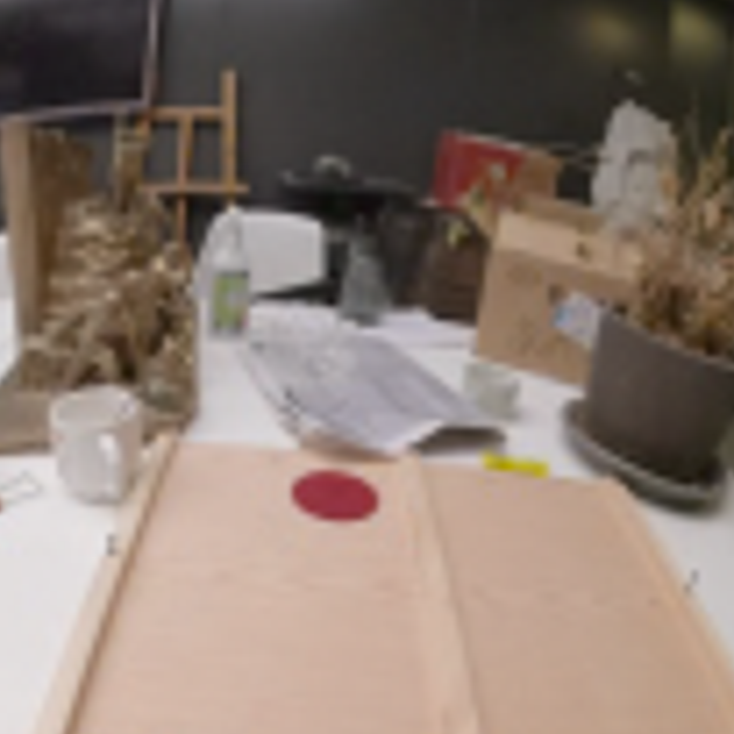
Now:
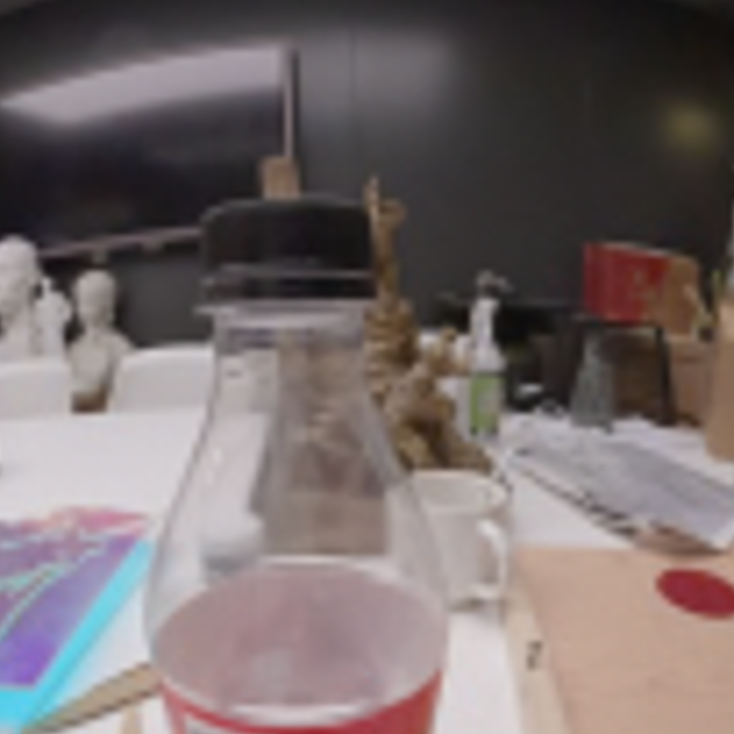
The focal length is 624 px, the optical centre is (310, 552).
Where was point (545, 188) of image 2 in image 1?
[411, 76]
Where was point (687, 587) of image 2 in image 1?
[321, 489]
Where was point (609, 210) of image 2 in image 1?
[478, 101]
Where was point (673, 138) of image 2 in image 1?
[563, 42]
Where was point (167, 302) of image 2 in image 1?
hidden
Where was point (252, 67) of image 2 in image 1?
out of view
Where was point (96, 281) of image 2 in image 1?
out of view
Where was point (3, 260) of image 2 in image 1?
out of view
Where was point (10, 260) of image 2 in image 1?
out of view
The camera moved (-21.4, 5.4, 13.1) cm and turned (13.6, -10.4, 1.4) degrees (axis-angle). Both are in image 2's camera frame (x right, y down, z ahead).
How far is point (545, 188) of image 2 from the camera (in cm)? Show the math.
Match in image 1: (411, 76)
Lens distortion: too large to triangulate
Depth by eye ≈ 210.3 cm
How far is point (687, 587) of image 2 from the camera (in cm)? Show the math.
Match in image 1: (321, 489)
Lens distortion: too large to triangulate
Depth by eye ≈ 49.3 cm
